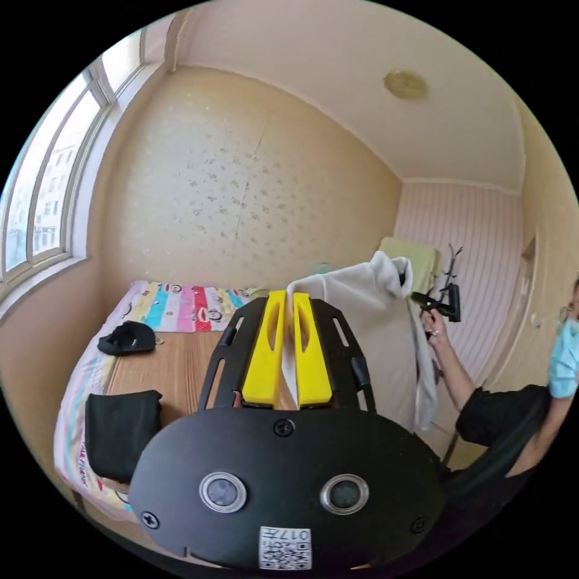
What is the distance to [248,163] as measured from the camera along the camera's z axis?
4.933 feet

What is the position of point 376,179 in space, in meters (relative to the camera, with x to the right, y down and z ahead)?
(1.427, -1.947, 2.264)

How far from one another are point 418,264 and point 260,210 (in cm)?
246.1

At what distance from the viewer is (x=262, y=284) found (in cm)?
210.3

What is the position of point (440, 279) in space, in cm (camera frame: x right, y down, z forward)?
(248.7, -26.5, 218.1)

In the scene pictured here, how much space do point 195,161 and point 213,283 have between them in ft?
4.51

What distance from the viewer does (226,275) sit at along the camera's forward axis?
1.87 metres

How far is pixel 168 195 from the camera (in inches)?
51.14

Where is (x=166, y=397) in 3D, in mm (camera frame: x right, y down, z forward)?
(-529, 432, 531)

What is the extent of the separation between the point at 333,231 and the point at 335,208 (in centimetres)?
33.0

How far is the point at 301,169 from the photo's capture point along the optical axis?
1.77 metres

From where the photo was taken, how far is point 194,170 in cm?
131.0

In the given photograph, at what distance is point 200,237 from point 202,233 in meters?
0.06

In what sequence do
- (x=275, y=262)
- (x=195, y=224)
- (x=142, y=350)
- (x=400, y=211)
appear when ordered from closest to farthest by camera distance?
(x=142, y=350) → (x=195, y=224) → (x=275, y=262) → (x=400, y=211)

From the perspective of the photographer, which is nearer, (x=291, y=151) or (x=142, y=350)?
(x=142, y=350)

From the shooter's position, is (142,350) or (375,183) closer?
(142,350)

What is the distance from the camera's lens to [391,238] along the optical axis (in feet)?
8.73

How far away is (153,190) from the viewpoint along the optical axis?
47.25 inches

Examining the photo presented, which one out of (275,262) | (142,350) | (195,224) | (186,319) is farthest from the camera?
(275,262)

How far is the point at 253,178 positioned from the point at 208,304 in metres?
1.42

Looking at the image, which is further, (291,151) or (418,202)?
(418,202)

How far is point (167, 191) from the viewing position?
1.27 meters

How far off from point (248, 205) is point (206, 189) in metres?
0.50
